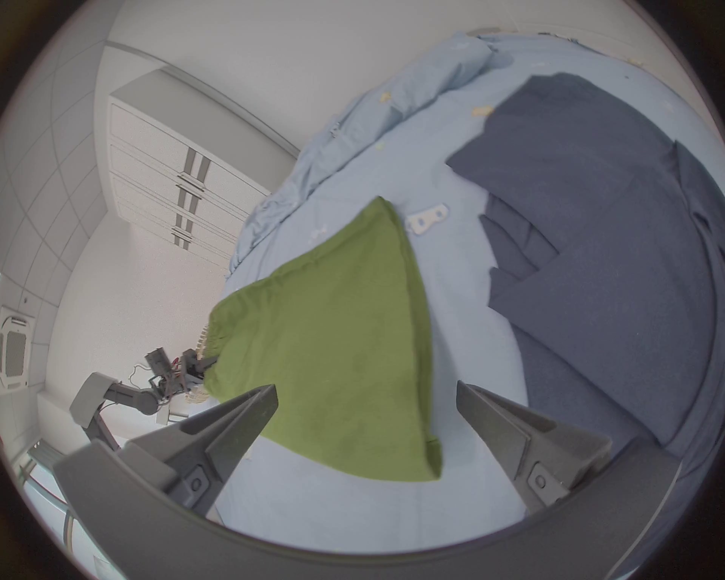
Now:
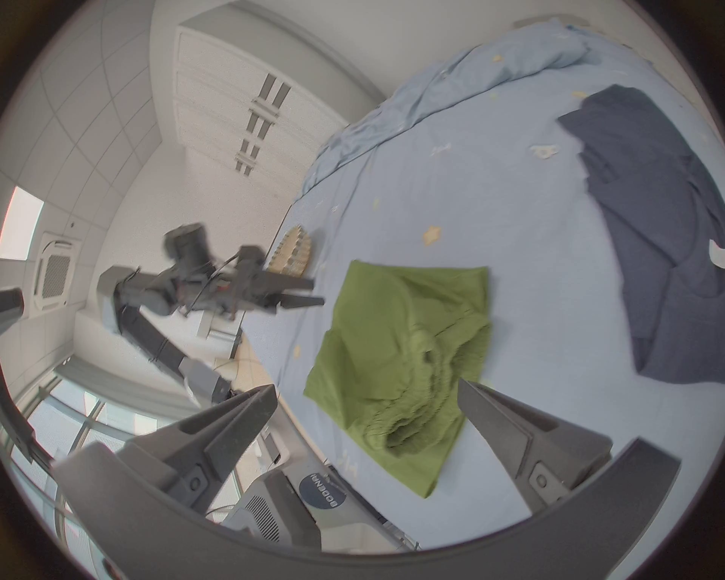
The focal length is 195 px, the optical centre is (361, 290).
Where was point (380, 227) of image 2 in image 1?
hidden
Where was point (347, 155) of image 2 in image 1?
[259, 233]
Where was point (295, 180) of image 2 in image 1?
[232, 251]
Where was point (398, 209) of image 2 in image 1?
hidden
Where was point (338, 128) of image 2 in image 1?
[261, 197]
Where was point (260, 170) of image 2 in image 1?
[197, 243]
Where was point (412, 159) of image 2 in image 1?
[296, 247]
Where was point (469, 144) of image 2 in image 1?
[342, 224]
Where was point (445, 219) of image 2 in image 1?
hidden
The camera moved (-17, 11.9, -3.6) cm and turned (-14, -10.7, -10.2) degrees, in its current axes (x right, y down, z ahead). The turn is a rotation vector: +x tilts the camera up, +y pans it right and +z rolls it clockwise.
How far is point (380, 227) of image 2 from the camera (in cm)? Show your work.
Match in image 1: hidden, so can't triangulate
Depth ≈ 41.7 cm
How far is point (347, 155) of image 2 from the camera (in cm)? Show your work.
Match in image 1: (259, 233)
Lens distortion: too large to triangulate
Depth ≈ 77.6 cm
